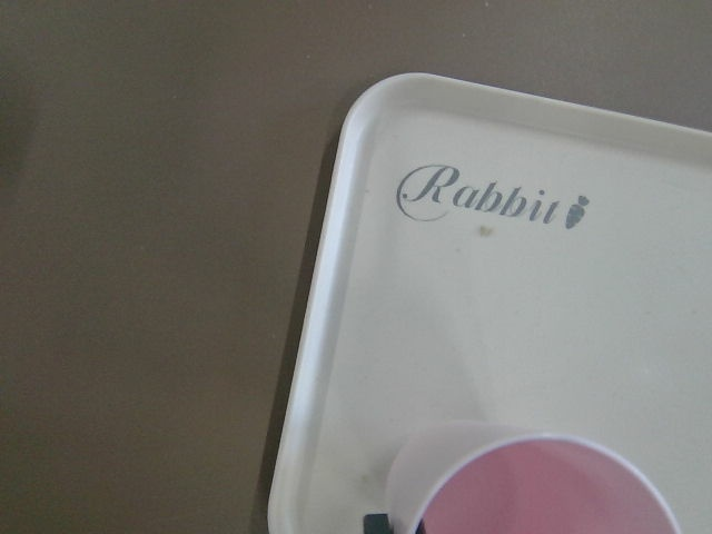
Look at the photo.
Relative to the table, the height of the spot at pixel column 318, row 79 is 0 mm.
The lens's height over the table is 226 mm.
